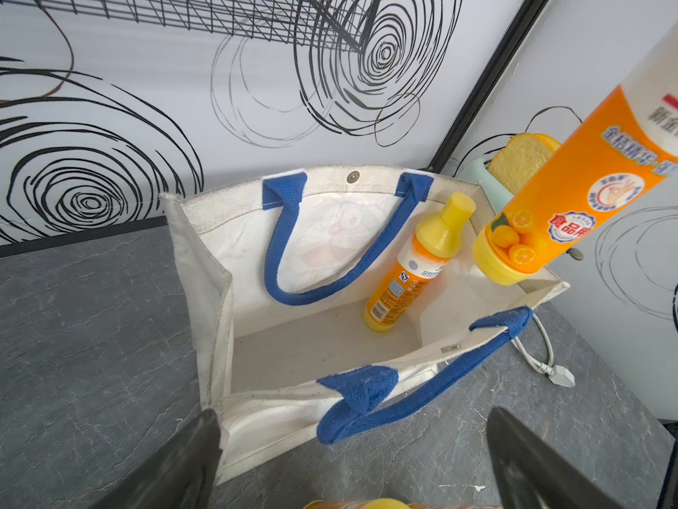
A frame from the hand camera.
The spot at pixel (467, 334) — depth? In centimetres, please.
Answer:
Somewhere near 22.0 cm.
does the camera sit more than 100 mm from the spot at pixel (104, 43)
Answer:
Yes.
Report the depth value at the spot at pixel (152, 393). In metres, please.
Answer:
The spot at pixel (152, 393) sits about 0.325 m away.
